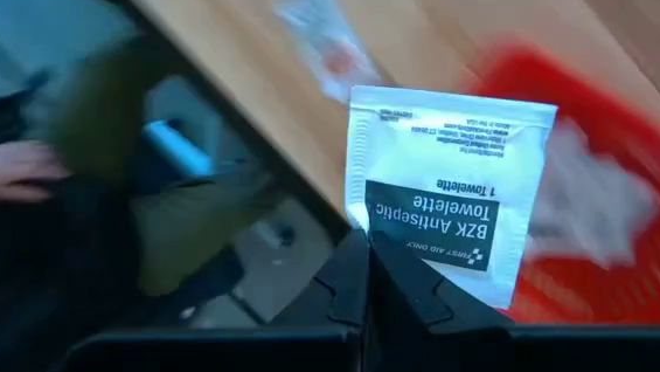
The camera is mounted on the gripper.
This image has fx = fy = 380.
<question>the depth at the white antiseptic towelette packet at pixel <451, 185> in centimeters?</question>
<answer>9.9 centimeters.</answer>
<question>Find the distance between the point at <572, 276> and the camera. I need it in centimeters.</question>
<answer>21.9 centimeters.</answer>
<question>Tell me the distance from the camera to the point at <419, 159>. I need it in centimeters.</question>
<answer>I'd say 9.9 centimeters.</answer>
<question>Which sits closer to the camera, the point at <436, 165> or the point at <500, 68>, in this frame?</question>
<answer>Should be the point at <436, 165>.</answer>
